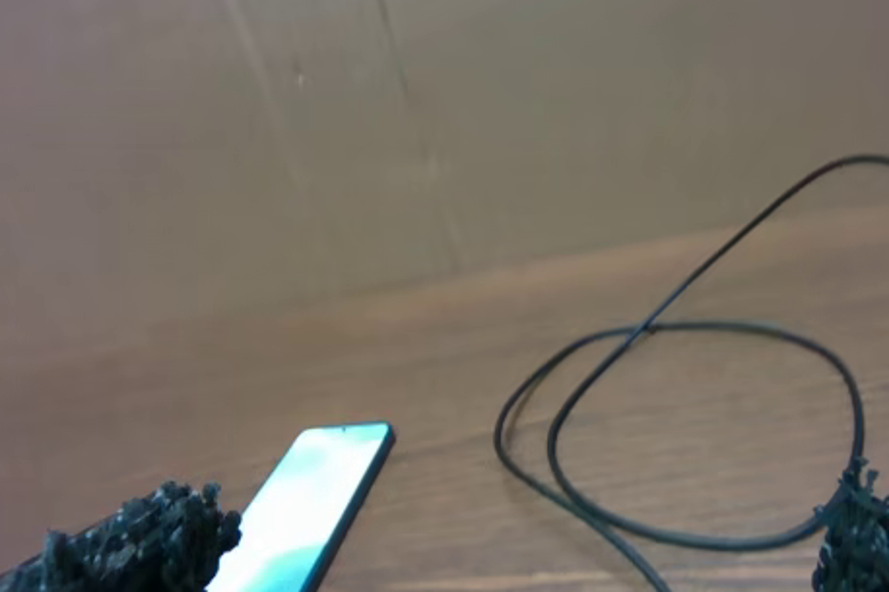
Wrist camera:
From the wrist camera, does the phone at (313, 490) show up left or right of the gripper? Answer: Easy: left.
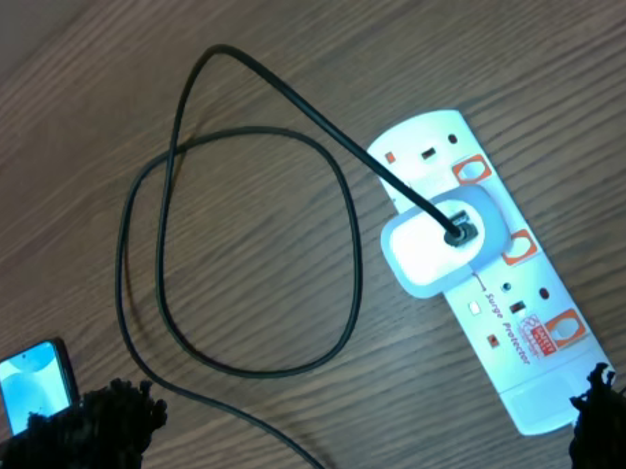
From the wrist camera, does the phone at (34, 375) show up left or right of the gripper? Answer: Easy: left.
